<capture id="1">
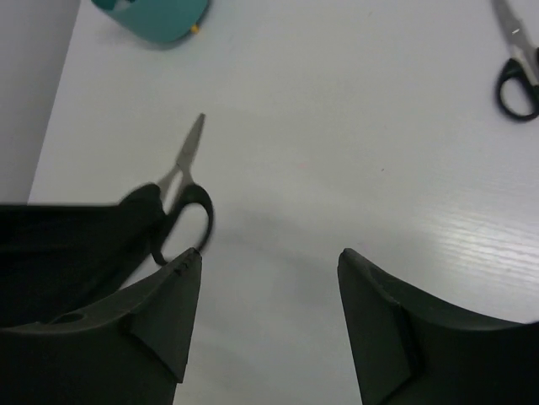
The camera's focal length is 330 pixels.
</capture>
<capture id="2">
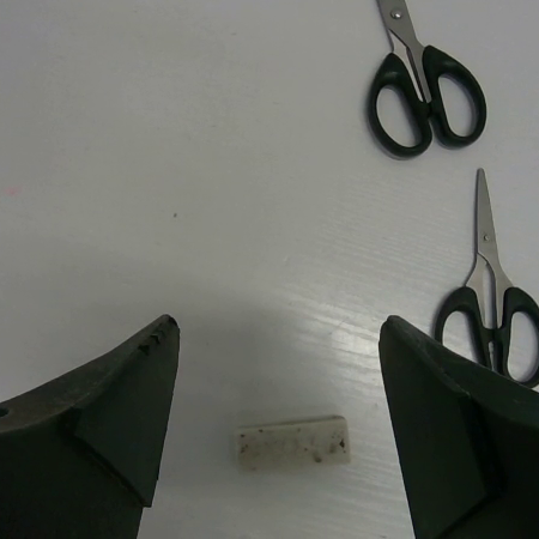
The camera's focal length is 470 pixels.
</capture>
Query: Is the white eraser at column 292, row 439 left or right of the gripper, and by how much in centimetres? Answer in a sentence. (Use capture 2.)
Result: The lateral shift required before the jaws line up with the white eraser at column 292, row 439 is 0.6 cm to the right.
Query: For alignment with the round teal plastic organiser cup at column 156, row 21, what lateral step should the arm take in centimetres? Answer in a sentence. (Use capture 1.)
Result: Seen from the wrist camera, the round teal plastic organiser cup at column 156, row 21 is offset from the fingertips by 14.2 cm to the left.
